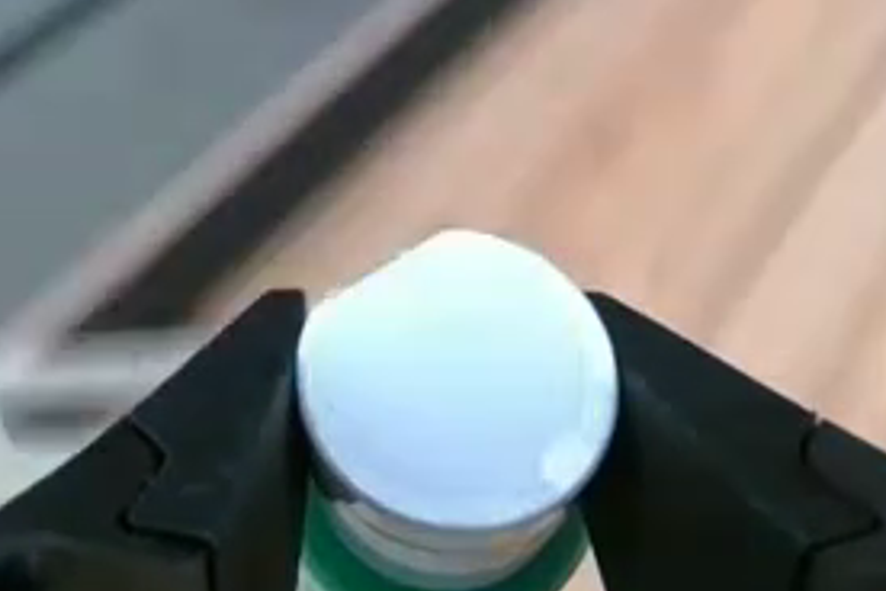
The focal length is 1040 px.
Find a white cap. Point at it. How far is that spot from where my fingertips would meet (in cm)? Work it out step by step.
Where the fingertips would meet: pixel (442, 348), depth ≈ 11.0 cm
White cap: pixel (454, 380), depth ≈ 8.4 cm
Forward = object depth - fingertip depth = 8.4 - 11.0 = -2.6 cm
Right of the fingertips ≈ -0.1 cm
Down from the fingertips ≈ -0.2 cm
Total distance = sqrt(forward^2 + right^2 + down^2) = sqrt((-2.6)^2 + (-0.1)^2 + (-0.2)^2) = 2.6 cm
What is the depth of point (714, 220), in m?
0.344
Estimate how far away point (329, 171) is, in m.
0.356
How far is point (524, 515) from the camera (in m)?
0.079
